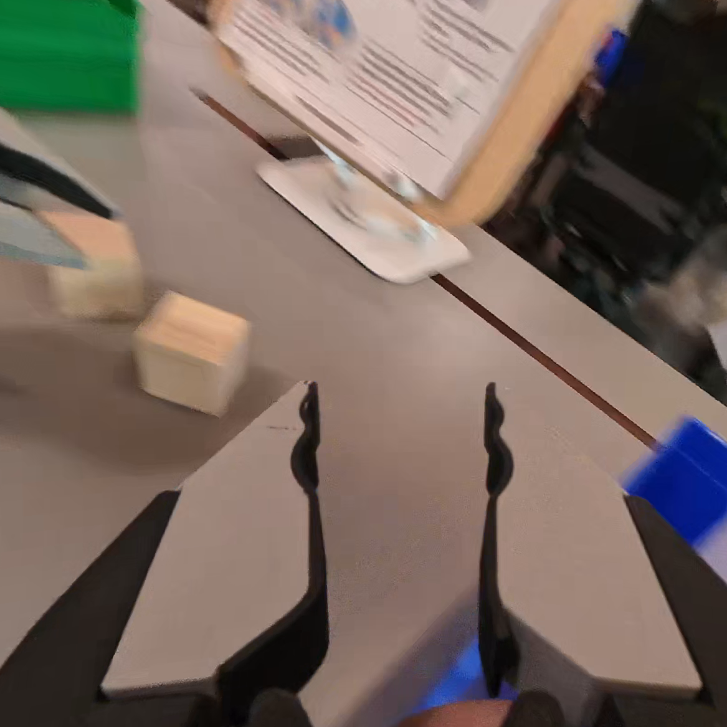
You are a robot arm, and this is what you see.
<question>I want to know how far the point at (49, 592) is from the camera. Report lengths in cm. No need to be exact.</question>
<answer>Maybe 25 centimetres.</answer>
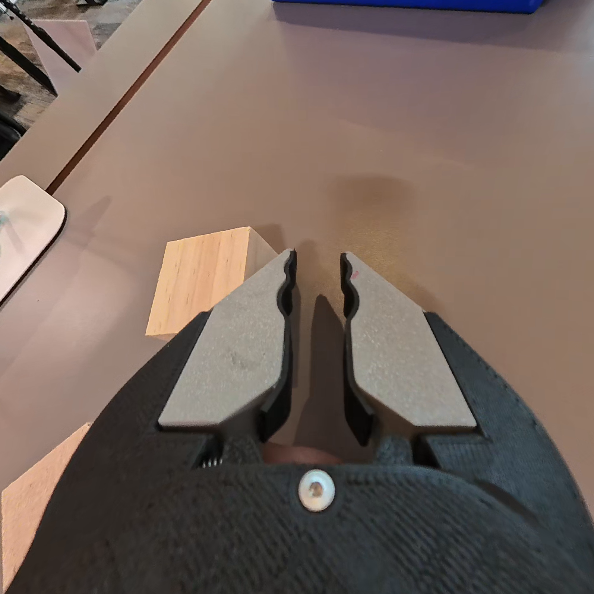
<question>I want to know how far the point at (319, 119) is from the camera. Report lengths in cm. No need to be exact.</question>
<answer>Maybe 22 centimetres.</answer>
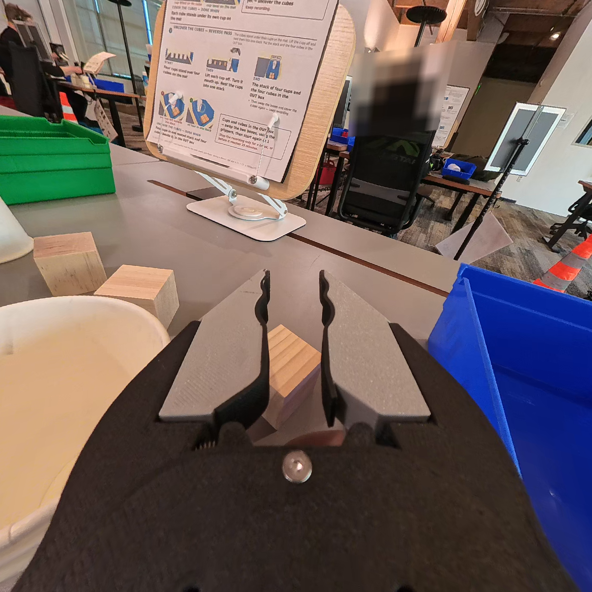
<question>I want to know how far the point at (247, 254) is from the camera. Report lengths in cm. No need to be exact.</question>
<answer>Maybe 41 centimetres.</answer>
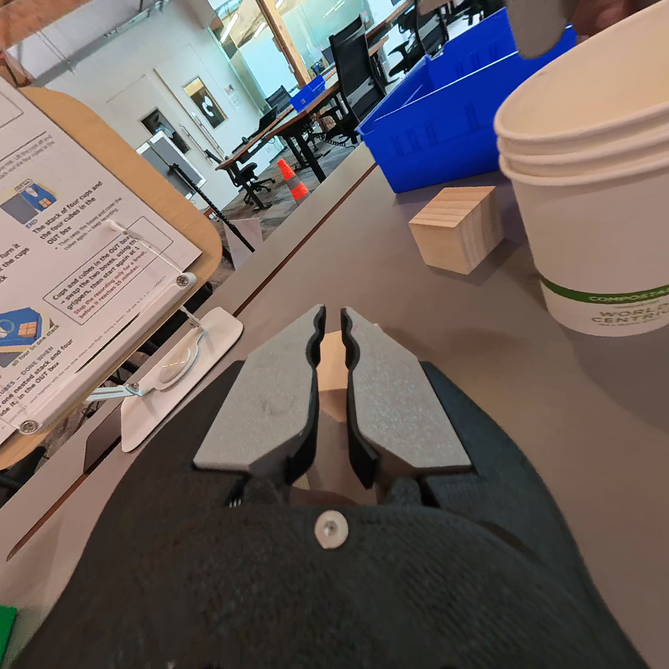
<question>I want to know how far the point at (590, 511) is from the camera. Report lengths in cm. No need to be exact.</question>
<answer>Maybe 12 centimetres.</answer>
